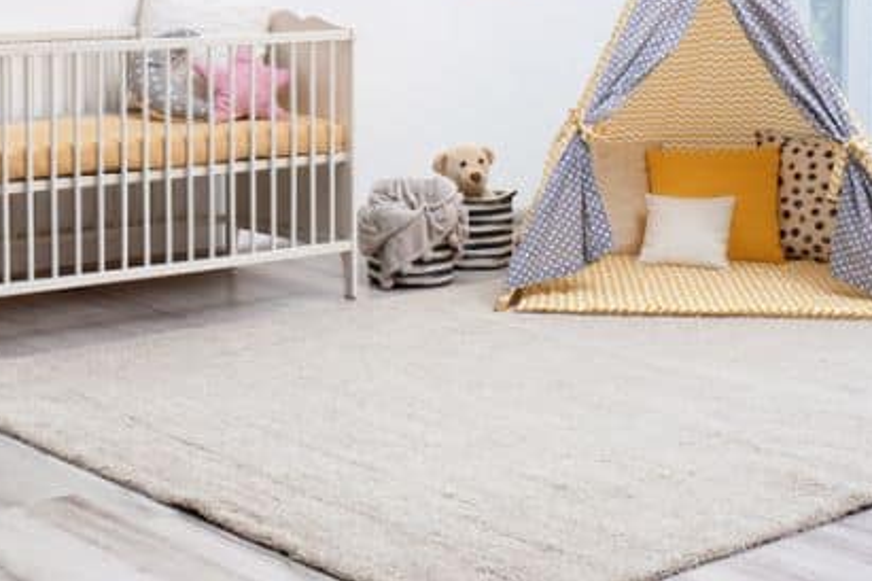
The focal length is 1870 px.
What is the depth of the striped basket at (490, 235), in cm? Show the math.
Endpoints: (491, 189), (485, 271)
Physical span ~ 22.7 cm
Span in the image = sqrt((491 - 485)**2 + (271 - 189)**2) = 82 px
Distance = focal length * physical span / span in the image = 1870 * 22.7 / 82 = 517.7 cm
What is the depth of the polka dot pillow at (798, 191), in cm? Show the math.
Endpoints: (800, 137), (800, 261)
Physical span ~ 32.9 cm
Span in the image = 261 - 137 = 124 px
Distance = focal length * physical span / span in the image = 1870 * 32.9 / 124 = 496.2 cm
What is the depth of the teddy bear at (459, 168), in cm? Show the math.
Endpoints: (431, 163), (494, 163)
Physical span ~ 17.2 cm
Span in the image = 494 - 431 = 63 px
Distance = focal length * physical span / span in the image = 1870 * 17.2 / 63 = 510.5 cm
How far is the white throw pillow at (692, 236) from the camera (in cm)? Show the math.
Endpoints: (643, 231), (731, 231)
Physical span ~ 23.3 cm
Span in the image = 731 - 643 = 88 px
Distance = focal length * physical span / span in the image = 1870 * 23.3 / 88 = 495.1 cm
